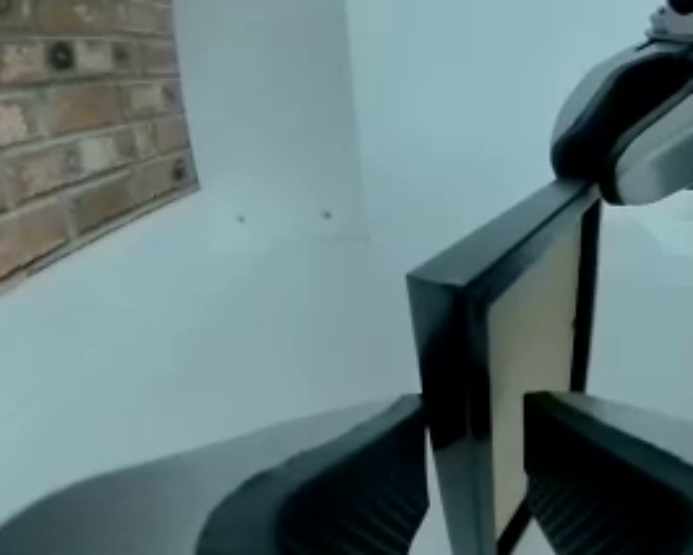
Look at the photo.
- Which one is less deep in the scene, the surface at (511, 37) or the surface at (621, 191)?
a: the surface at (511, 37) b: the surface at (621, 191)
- b
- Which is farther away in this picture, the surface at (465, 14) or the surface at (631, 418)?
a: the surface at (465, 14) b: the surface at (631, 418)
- a
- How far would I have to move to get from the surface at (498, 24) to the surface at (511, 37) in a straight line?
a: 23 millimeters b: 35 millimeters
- b
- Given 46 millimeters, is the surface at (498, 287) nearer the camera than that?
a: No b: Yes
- a
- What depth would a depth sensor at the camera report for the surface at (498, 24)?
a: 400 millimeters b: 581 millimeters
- b
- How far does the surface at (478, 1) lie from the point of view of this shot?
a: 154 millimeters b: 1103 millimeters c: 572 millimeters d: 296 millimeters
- c
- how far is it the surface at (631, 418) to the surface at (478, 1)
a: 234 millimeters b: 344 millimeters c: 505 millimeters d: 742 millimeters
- d
